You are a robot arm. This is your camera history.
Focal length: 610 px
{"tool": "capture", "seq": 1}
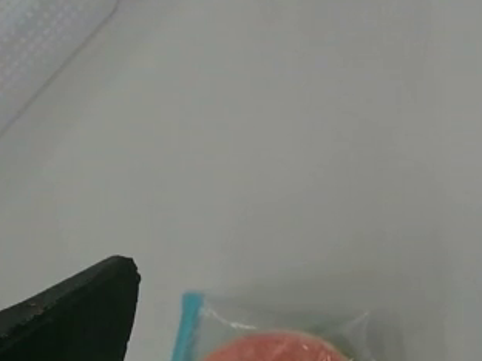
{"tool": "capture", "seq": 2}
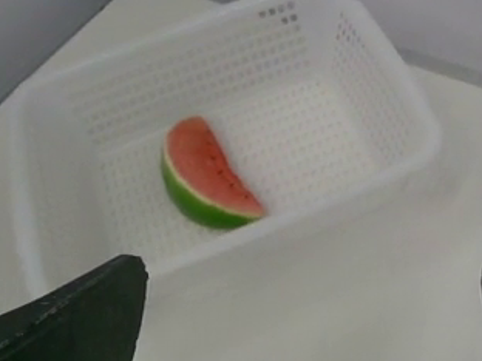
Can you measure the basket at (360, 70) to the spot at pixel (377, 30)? Close to 49 mm.
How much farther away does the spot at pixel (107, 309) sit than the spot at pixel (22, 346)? The gap is 34 mm.
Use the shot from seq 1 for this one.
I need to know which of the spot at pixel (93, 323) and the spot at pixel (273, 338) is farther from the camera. Looks like the spot at pixel (273, 338).
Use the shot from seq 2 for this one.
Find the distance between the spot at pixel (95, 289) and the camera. Its depth is about 121 mm.
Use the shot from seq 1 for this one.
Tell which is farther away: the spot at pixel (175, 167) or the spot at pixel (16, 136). It's the spot at pixel (16, 136).
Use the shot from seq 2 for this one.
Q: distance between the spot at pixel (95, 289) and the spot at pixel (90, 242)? My estimate is 472 mm.
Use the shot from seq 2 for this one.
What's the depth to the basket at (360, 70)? Roughly 594 mm from the viewpoint.
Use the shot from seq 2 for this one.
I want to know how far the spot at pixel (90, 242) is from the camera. The depth is 579 mm.
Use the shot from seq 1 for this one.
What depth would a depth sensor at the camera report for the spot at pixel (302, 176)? Somewhere near 501 mm.
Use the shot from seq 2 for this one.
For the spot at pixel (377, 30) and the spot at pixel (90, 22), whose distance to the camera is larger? The spot at pixel (90, 22) is further.
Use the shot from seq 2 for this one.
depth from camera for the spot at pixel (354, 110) 621 mm, roughly.
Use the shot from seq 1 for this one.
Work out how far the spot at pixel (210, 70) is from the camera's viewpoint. 588 mm.
